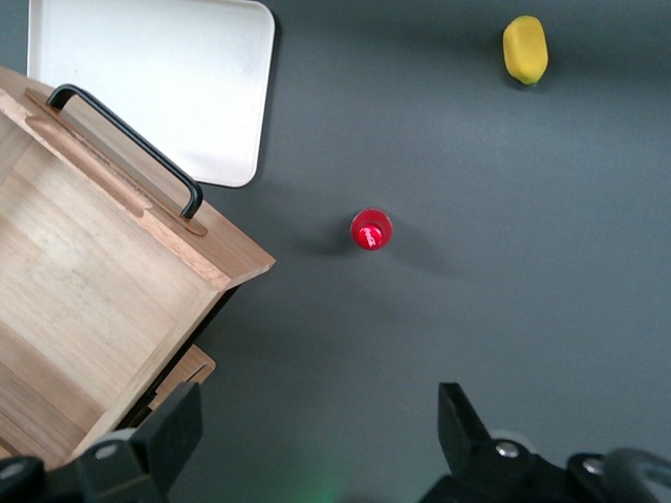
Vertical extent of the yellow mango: 4.4cm
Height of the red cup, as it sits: 19.1cm
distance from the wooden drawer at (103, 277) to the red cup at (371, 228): 30.2cm
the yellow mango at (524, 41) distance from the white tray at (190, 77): 47.9cm
